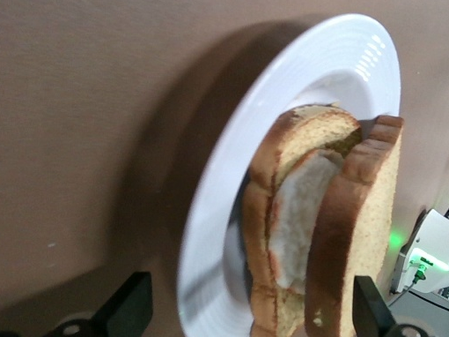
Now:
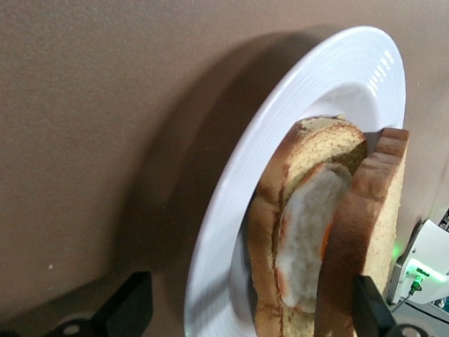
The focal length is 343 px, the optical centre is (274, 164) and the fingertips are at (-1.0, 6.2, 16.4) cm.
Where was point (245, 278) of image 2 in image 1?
[241, 260]
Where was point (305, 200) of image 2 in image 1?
[297, 185]
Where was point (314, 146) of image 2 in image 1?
[307, 132]
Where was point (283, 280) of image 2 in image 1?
[276, 262]
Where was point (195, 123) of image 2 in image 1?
[187, 109]
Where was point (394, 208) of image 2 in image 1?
[387, 194]
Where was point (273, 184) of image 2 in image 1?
[265, 170]
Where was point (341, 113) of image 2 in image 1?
[335, 101]
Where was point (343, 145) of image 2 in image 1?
[337, 132]
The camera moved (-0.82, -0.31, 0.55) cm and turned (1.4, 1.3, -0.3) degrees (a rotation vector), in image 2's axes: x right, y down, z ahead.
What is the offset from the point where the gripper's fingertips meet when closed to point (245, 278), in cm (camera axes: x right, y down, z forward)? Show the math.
Same point in image 1: (241, 260)
Lens distortion: small
Corrected for the turn = (241, 260) rotated by (-1.4, -1.3, 0.3) degrees = (232, 269)
Parallax in x = 232 - 245 = -13 px
Pixels from centre = 232 - 274 = -42 px
Depth = (focal length * move right - pixels from centre * move ahead) / parallax = (343 * (-0.82) - (-42) * 0.55) / (-13) = (-281.26 - (-23.1)) / (-13) = -258.16 / (-13) = 19.9 cm
Right of the camera = (x - centre x) * depth / focal length = (245 - 274) * 19.9 / 343 = -1.7 cm
Down from the camera = (y - centre y) * depth / focal length = (278 - 164) * 19.9 / 343 = 6.6 cm
From the fingertips = (right, down, depth) - fingertips = (-1.7, 6.6, 19.9) - (-1.0, 6.2, 16.4) = (-0.7, 0.4, 3.5) cm
Between the fingers? no
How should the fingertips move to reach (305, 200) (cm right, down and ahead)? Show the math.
Same point in image 1: (297, 185)
Lens distortion: small
Corrected for the turn = (297, 185) rotated by (-1.4, -1.3, 0.3) degrees = (289, 193)
Parallax in x = 289 - 305 = -16 px
Pixels from centre = 289 - 274 = 15 px
Depth = (focal length * move right - pixels from centre * move ahead) / parallax = (343 * (-0.82) - 15 * 0.55) / (-16) = (-281.26 - 8.25) / (-16) = -289.51 / (-16) = 18.1 cm
Right of the camera = (x - centre x) * depth / focal length = (305 - 274) * 18.1 / 343 = 1.6 cm
Down from the camera = (y - centre y) * depth / focal length = (200 - 164) * 18.1 / 343 = 1.9 cm
From the fingertips = (right, down, depth) - fingertips = (1.6, 1.9, 18.1) - (-1.0, 6.2, 16.4) = (2.6, -4.3, 1.7) cm
Between the fingers? no
